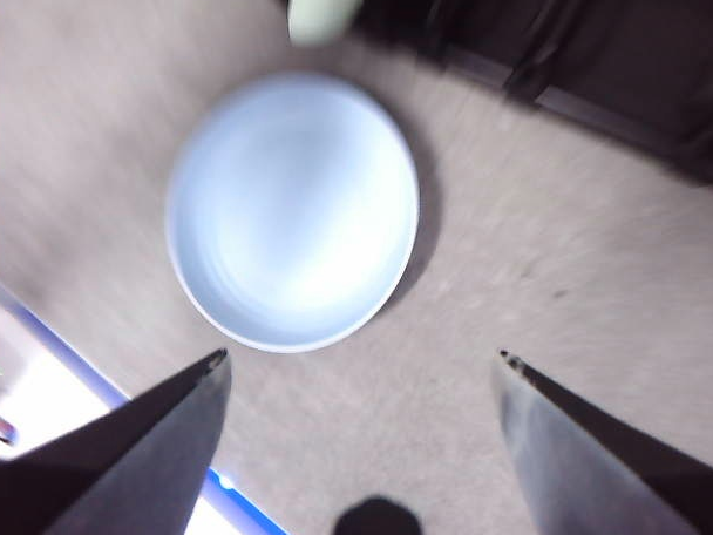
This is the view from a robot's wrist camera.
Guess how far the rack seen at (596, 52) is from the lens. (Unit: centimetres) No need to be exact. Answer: Its depth is about 34 cm.
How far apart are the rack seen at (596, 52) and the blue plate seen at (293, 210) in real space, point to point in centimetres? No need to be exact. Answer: The distance is about 23 cm.
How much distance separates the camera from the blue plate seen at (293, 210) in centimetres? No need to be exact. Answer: About 40 cm from the camera.
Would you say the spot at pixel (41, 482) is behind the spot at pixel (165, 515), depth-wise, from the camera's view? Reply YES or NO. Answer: NO
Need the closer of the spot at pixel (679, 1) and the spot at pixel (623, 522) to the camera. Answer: It's the spot at pixel (623, 522).
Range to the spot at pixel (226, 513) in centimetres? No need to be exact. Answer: Depth: 41 cm.
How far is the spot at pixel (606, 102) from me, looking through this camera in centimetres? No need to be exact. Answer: Approximately 33 cm.
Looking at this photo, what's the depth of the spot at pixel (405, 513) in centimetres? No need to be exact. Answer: It's about 37 cm away.
